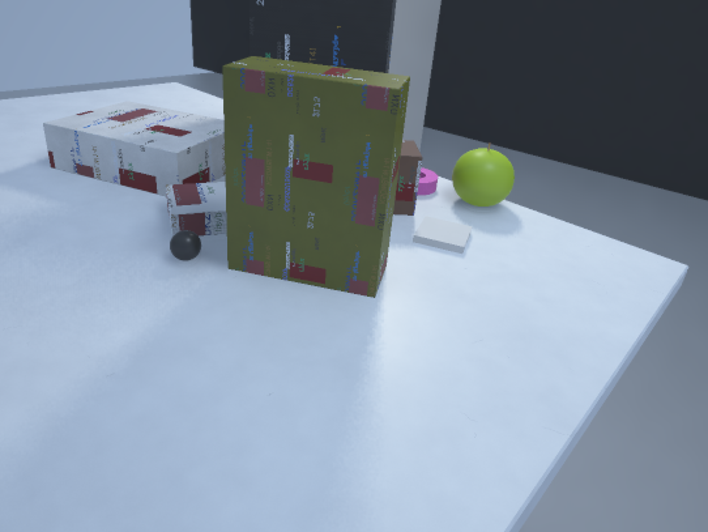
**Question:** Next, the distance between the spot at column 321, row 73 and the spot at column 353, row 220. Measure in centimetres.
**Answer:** 13.0

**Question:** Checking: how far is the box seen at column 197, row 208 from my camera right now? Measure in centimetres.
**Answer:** 58.3

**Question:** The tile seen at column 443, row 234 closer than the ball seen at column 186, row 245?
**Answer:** No

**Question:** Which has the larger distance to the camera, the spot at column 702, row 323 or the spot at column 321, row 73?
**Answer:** spot at column 702, row 323

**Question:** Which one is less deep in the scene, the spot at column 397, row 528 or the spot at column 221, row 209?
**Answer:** spot at column 397, row 528

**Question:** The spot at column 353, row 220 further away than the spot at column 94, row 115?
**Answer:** No

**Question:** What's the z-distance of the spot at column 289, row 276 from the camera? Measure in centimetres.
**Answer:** 52.3

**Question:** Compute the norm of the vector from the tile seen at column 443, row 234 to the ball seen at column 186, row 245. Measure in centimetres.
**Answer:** 28.8

